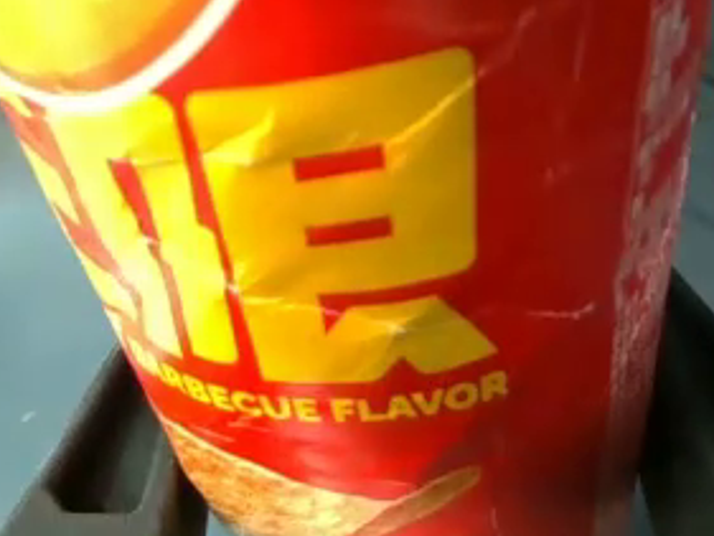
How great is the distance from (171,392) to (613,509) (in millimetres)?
54

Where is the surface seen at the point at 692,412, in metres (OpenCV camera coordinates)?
(0.037, 0.016, 0.092)

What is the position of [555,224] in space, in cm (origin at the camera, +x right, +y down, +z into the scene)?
(1.5, -0.3, 6.3)

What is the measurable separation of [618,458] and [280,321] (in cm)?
4.6

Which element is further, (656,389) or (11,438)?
(11,438)

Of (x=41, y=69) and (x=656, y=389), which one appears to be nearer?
(x=41, y=69)

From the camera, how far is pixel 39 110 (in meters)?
0.060

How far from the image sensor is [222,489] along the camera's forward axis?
8.4cm

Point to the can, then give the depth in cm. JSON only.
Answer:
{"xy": [392, 341], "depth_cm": 6.6}

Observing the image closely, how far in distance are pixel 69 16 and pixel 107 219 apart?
0.017 metres

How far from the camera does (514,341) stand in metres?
0.069

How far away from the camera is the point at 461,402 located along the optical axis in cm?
7.2

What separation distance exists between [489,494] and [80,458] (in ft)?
0.144

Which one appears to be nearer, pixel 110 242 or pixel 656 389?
pixel 110 242

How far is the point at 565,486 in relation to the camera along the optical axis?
8.5 centimetres

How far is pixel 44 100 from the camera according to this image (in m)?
0.058

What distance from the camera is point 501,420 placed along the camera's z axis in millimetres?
74

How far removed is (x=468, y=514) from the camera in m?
0.081
